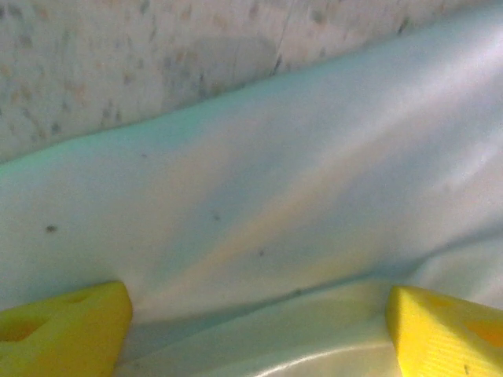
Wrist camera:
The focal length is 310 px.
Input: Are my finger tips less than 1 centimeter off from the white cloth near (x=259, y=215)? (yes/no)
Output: no
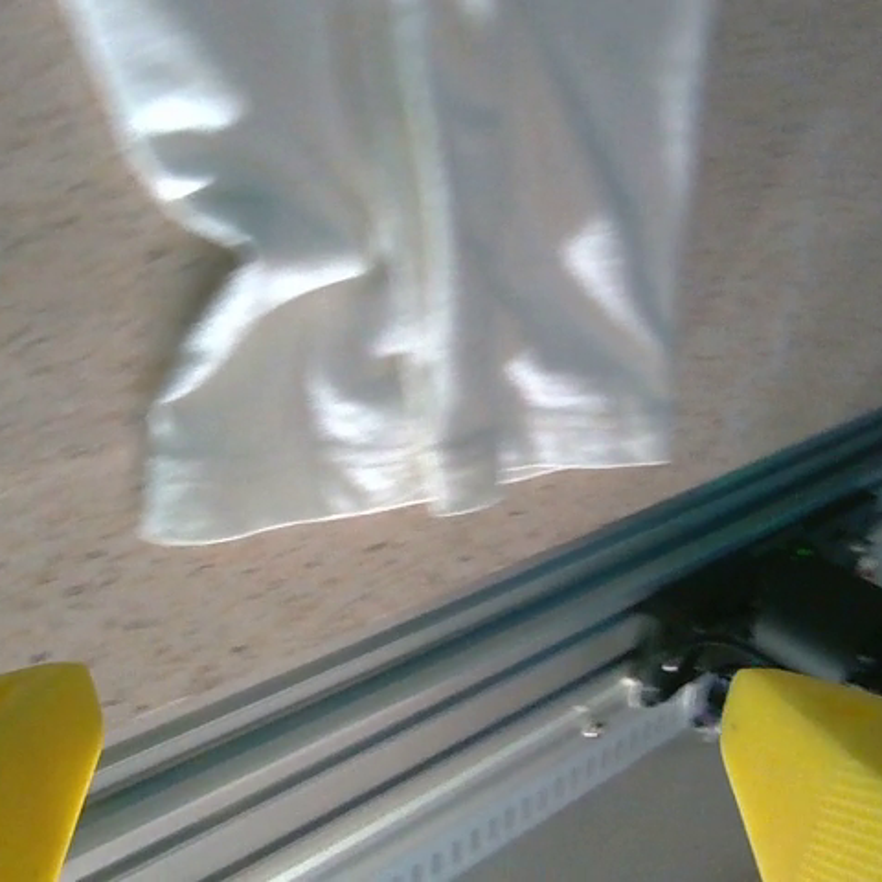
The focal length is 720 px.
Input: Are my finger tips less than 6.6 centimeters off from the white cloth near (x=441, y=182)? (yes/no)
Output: no
